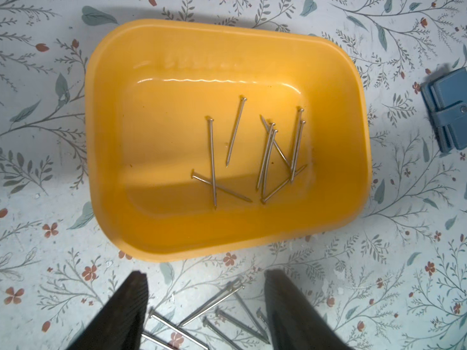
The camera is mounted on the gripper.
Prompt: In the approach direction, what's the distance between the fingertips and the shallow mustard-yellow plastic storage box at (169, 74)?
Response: 166 millimeters

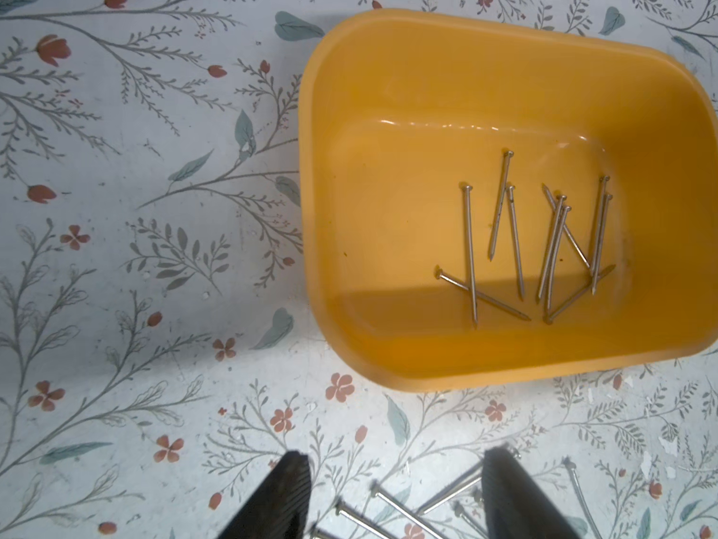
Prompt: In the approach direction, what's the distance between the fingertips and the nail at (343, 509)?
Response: 48 millimeters

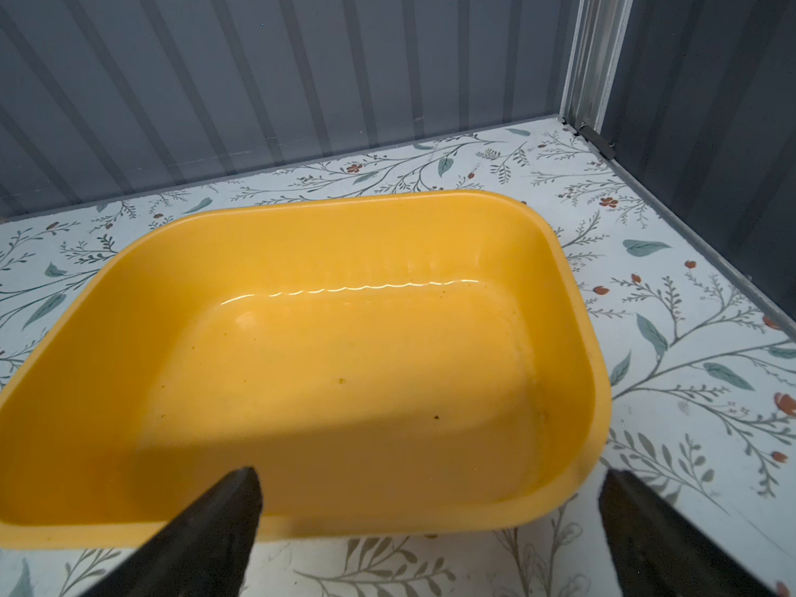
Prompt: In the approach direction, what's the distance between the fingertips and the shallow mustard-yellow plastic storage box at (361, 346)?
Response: 130 millimeters

